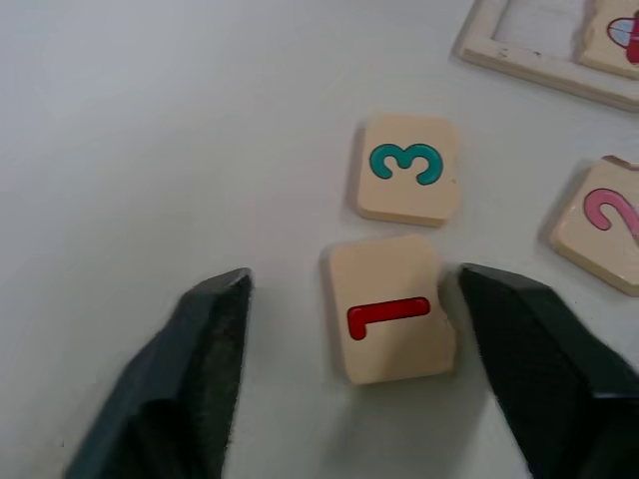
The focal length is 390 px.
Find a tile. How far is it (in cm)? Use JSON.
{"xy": [395, 329], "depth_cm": 9.5}
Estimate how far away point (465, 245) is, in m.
0.107
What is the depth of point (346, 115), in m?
0.125
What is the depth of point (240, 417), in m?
0.091
